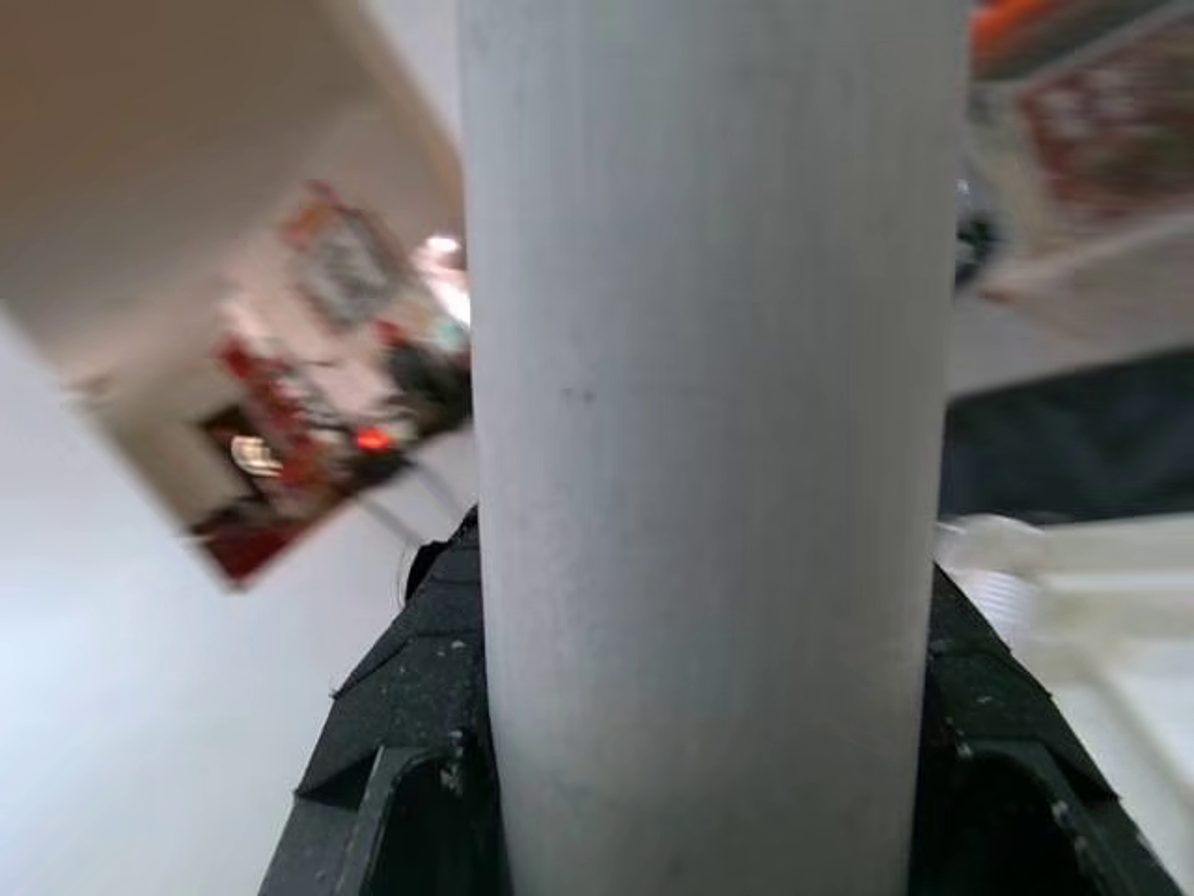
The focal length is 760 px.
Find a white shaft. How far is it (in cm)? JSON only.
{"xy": [711, 182], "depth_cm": 5.3}
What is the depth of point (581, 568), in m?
0.054
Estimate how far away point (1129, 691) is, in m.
0.325
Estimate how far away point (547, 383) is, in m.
0.055
